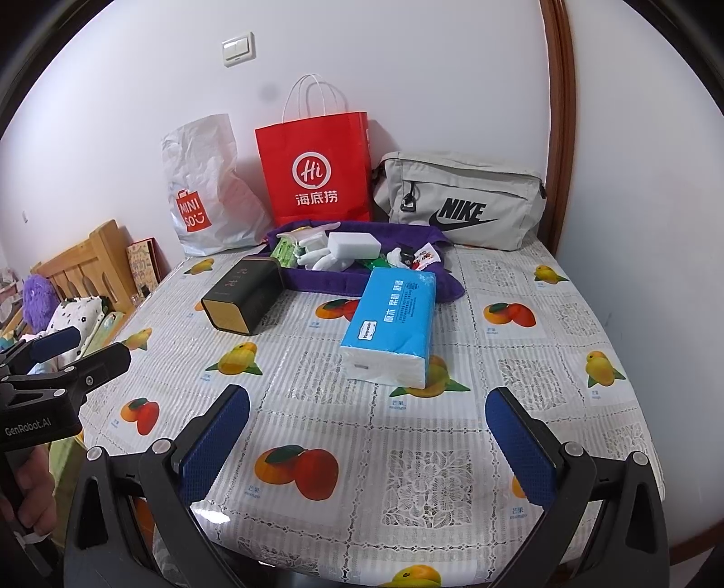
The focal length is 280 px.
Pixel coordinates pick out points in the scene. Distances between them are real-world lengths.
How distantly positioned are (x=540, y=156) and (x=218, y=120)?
78.9cm

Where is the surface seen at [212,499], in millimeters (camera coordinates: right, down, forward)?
(-153, 189, 194)

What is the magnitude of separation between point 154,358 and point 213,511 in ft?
0.918

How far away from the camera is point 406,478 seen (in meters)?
0.216

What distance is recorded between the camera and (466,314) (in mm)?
385

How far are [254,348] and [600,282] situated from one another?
0.707 meters

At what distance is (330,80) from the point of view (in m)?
0.495

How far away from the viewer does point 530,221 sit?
51.0 centimetres

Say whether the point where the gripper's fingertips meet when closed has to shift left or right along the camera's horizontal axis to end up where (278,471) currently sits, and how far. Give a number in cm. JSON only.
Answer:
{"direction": "left", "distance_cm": 8.7}

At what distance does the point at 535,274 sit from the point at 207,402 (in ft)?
1.885

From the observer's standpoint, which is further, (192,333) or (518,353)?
(192,333)

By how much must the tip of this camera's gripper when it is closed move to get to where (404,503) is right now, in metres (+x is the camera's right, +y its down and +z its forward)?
(0.031, 0.133, 0.067)

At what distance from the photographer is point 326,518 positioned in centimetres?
18.9

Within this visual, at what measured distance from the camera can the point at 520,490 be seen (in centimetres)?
18.5

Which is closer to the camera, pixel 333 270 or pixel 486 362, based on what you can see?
pixel 486 362

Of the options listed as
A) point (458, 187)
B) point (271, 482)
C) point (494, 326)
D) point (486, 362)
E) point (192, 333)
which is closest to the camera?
point (271, 482)

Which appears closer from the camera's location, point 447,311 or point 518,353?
point 518,353

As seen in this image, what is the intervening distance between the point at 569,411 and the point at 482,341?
0.149m

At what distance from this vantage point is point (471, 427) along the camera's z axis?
250mm

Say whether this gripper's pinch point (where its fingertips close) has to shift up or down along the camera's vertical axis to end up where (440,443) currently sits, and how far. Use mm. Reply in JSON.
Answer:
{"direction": "down", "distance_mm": 95}

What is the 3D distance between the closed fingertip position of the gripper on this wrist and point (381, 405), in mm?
165

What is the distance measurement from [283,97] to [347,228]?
0.390 m

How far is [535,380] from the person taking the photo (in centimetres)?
28.2

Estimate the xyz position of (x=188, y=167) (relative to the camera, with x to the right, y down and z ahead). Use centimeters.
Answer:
(-38.2, -29.8, 44.6)

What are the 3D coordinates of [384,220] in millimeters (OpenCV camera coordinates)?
(40, -212, 653)

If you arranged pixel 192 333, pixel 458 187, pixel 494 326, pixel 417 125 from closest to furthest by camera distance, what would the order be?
pixel 494 326 < pixel 192 333 < pixel 458 187 < pixel 417 125

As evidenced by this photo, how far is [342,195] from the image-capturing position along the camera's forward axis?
1.869 feet
